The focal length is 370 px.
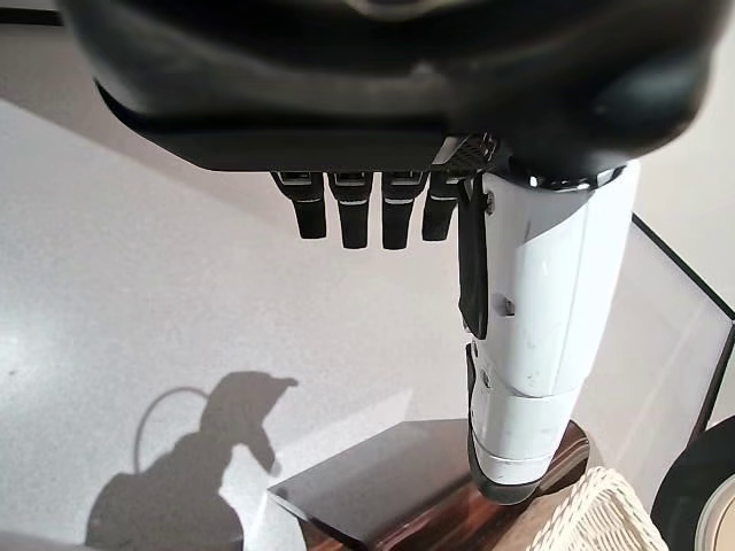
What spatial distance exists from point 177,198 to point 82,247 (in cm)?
18.4

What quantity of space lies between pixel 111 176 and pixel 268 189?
28.7 centimetres

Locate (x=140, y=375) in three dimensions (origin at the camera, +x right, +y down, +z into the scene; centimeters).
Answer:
(-35.8, 16.3, 56.7)

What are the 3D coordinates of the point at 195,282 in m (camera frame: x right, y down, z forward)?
(-0.325, 0.025, 0.672)

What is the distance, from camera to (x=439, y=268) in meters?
0.94

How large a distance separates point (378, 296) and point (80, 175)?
0.60 m

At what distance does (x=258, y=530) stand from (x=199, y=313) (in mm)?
347

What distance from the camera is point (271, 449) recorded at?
0.59 m

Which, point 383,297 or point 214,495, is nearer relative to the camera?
point 214,495

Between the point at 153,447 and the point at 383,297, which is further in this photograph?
the point at 383,297

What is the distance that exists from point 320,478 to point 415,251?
0.54 metres

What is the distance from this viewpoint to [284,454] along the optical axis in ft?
1.95

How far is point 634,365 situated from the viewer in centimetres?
112.6

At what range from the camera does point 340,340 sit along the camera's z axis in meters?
0.73

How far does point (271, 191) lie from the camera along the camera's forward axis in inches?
33.02

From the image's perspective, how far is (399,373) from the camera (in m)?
0.75

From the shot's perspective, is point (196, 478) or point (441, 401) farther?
point (441, 401)

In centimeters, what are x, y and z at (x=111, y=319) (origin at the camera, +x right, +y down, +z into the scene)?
(-41.6, 8.0, 58.7)

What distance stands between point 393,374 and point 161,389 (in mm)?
401

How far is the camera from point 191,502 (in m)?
0.52

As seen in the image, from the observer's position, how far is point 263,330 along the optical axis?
678 mm
